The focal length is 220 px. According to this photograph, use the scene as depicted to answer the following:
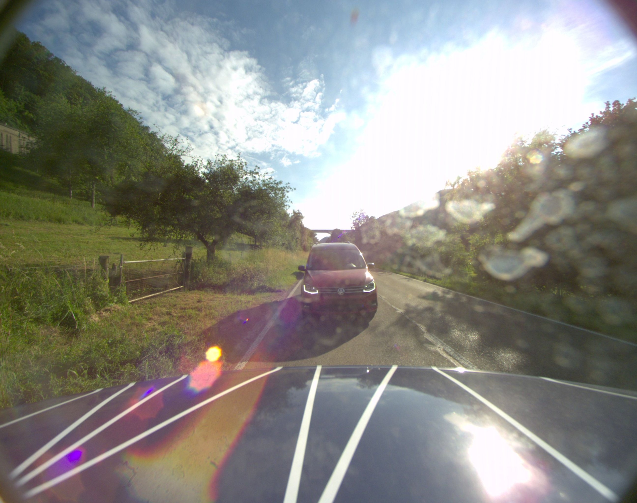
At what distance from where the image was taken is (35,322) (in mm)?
3451

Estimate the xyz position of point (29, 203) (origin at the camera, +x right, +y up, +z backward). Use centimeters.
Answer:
(-2767, 478, -2130)

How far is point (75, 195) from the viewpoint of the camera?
154 feet

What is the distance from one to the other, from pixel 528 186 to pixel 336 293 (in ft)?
28.7

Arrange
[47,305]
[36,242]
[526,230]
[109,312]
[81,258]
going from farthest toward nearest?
1. [36,242]
2. [81,258]
3. [526,230]
4. [109,312]
5. [47,305]

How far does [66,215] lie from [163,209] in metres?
21.9

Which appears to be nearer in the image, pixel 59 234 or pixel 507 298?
pixel 507 298

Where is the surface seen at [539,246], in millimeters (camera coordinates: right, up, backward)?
(8942, 318, -9101)

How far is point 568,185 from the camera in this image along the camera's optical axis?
25.7 ft

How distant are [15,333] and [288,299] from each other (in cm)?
584

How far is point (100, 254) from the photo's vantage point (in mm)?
14261

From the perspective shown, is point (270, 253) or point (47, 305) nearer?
point (47, 305)

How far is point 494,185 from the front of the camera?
12449mm

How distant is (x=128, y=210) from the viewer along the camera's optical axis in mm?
10446

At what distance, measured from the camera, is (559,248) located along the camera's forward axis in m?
7.19

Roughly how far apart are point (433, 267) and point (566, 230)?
9597mm

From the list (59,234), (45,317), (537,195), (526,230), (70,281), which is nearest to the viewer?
(45,317)

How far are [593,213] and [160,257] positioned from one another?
22381 mm

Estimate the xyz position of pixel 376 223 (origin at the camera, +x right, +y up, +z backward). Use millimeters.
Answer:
(15742, 8344, -61596)

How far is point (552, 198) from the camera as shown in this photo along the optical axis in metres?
6.99

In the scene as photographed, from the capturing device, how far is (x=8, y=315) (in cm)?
357

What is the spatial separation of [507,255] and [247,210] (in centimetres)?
1415

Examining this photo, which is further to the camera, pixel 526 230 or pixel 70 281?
pixel 526 230
